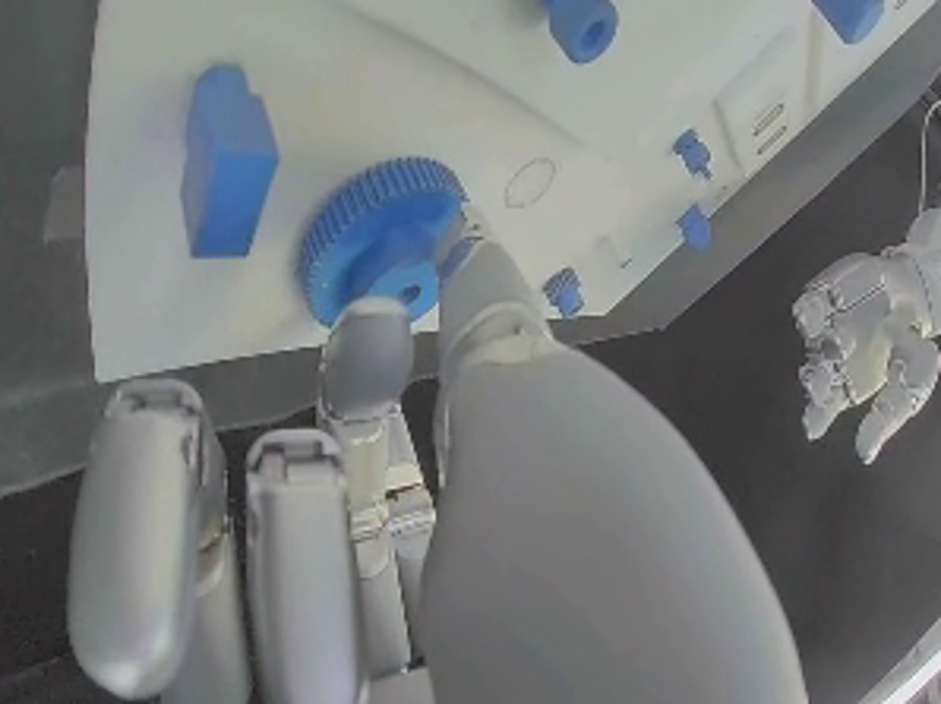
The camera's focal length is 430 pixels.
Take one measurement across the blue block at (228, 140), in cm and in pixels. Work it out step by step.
True span ≈ 3.1 cm
Opposite edges: (228, 64), (228, 257)
Span in pixels = 257 - 64 = 193 px
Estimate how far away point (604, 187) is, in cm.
19.5
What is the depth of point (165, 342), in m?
0.114
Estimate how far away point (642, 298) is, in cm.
45.4
